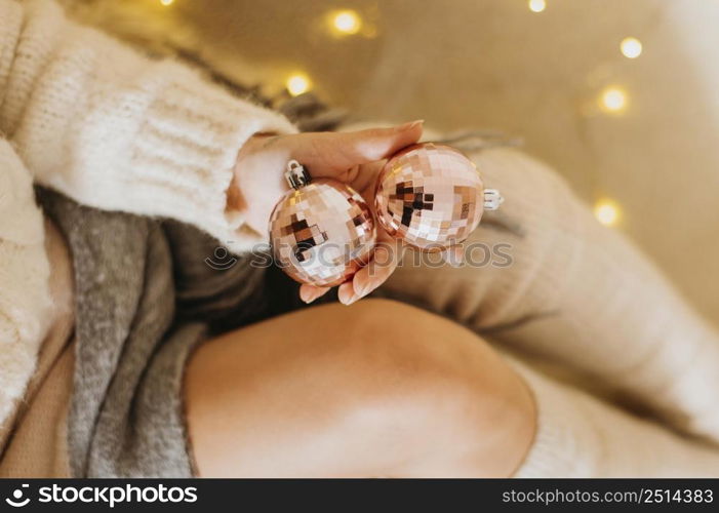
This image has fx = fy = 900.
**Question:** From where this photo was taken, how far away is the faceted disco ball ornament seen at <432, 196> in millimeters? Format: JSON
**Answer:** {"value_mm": 491}

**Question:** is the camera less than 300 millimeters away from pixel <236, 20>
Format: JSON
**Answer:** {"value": false}

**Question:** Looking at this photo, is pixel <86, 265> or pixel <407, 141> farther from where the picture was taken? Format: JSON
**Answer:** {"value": "pixel <86, 265>"}

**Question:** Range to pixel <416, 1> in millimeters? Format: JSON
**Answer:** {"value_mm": 686}

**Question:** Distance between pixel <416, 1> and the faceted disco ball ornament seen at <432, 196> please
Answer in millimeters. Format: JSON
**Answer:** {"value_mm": 253}

